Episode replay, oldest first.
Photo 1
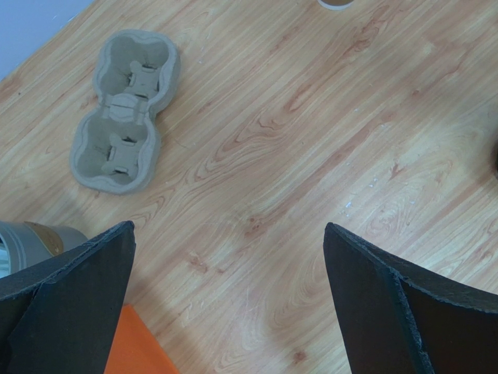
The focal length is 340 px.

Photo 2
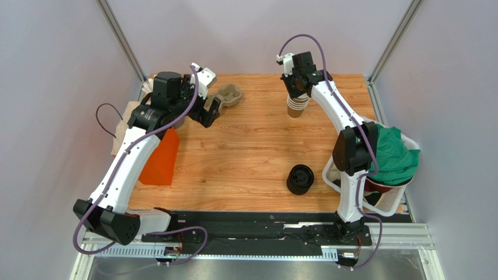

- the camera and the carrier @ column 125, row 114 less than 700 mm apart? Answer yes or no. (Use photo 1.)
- Yes
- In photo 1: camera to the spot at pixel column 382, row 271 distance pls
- 94 mm
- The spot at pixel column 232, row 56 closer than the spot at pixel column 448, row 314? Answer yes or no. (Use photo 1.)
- No
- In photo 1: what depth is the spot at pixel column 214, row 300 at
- 431 mm
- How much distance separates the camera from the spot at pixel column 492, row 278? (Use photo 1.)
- 417 mm
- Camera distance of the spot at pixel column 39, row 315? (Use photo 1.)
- 72 mm
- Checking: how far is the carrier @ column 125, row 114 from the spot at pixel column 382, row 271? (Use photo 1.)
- 389 mm
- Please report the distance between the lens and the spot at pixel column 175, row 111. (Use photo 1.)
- 478 mm
